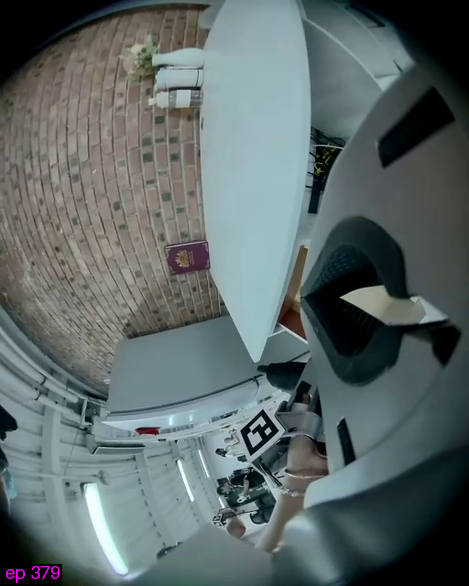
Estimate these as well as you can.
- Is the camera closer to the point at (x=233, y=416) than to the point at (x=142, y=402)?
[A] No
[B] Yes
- A
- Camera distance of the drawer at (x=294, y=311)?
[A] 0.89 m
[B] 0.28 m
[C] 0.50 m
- C
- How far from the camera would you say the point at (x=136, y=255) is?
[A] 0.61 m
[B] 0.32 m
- A
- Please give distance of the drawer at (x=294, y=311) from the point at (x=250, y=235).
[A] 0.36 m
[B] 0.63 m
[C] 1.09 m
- A
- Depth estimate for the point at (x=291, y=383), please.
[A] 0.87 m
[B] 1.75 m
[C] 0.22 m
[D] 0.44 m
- C
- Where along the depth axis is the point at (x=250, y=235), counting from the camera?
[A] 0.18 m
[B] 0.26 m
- B
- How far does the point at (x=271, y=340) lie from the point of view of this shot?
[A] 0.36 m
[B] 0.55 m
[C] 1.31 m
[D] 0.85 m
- D
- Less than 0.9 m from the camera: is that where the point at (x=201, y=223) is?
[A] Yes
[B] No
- A
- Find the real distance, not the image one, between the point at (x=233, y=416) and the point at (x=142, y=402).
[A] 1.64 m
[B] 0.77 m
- B
